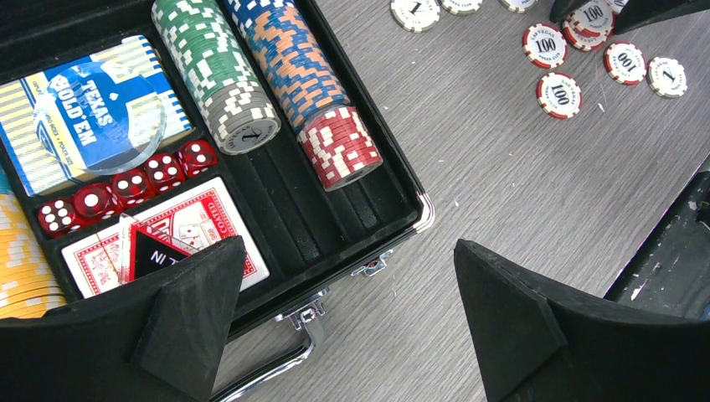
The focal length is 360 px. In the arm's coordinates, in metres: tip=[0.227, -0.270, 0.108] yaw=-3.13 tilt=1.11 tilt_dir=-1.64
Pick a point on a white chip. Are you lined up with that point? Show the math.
White chip: at (666, 71)
Where the gripper would land if it went straight down: (333, 257)
Offset right in the image ≈ 0.295 m
Offset up in the image ≈ 0.167 m
Image right, in the arm's axes = (cos(yaw), sin(yaw)) = (cos(-3.13), sin(-3.13)) = (-1.000, -0.012)
Image up, in the arm's axes = (-sin(yaw), cos(yaw)) = (0.012, -1.000)
Move = offset right × image right + offset up × image up = 0.295 × (-1.000, -0.012) + 0.167 × (0.012, -1.000) = (-0.293, -0.171) m
Target = tip + move = (0.227, -0.270) + (-0.293, -0.171) = (-0.066, -0.441) m
Distance to move = √((-0.293)² + (-0.171)²) = 0.339 m
Lined up (within 0.02 m)? 0.339 ≥ 0.02, so no
